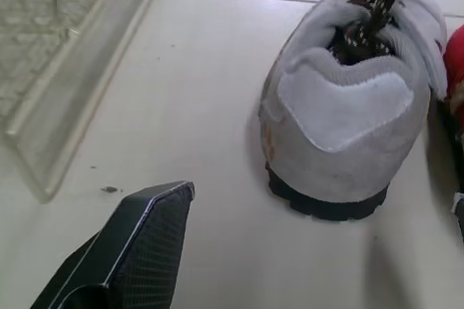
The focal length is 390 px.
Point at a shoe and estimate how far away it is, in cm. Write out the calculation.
Position in the image: (341, 126)
Edges: (279, 56), (417, 135)
Apparent size = √((417 - 279)² + (135 - 56)²) = 159 px
Physical size ≈ 5.5 cm
Depth = focal length × physical size / apparent size = 390 × 5.5 / 159 = 13.5 cm
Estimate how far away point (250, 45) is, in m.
0.221
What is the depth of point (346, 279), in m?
0.140
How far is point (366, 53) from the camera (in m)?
0.135
